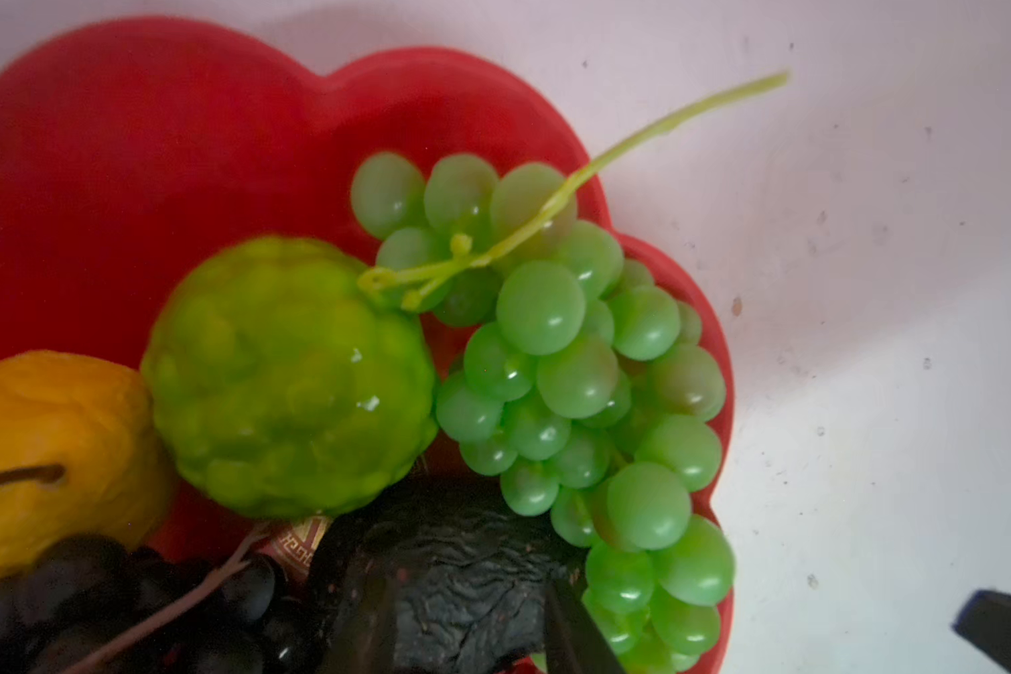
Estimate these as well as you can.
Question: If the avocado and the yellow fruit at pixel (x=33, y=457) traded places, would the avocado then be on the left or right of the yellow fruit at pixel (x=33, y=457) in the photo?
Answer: left

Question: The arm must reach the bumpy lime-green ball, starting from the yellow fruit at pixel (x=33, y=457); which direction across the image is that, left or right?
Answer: right

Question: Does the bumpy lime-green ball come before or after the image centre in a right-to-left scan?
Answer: after

